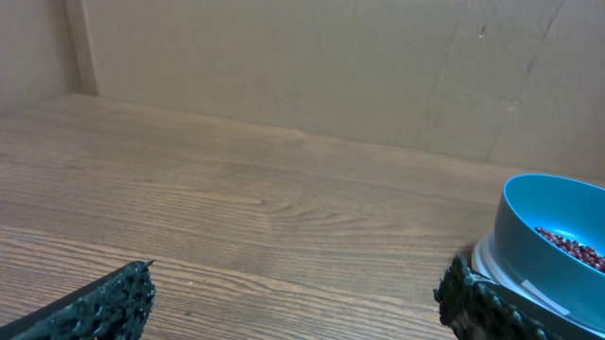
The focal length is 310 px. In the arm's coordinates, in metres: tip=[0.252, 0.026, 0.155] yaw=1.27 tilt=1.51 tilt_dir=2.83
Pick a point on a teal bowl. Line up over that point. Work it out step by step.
Teal bowl: pixel (555, 203)
Spot straight below the gripper: below the picture
Error right in the picture ≈ 0.296 m
Error up in the picture ≈ 0.212 m
Picture right, in the arm's axes = (cos(yaw), sin(yaw)) = (cos(1.27), sin(1.27)) = (0.296, 0.955)
Picture up, in the arm's axes = (-sin(yaw), cos(yaw)) = (-0.955, 0.296)
Move = error right · picture right + error up · picture up = 0.296 · (0.296, 0.955) + 0.212 · (-0.955, 0.296) = (-0.115, 0.345) m
Target = tip + move = (0.252, 0.026) + (-0.115, 0.345) = (0.137, 0.371) m
Distance to move = √((-0.115)² + 0.345²) = 0.364 m
Already lined up (within 0.02 m)? 0.364 ≥ 0.02, so no
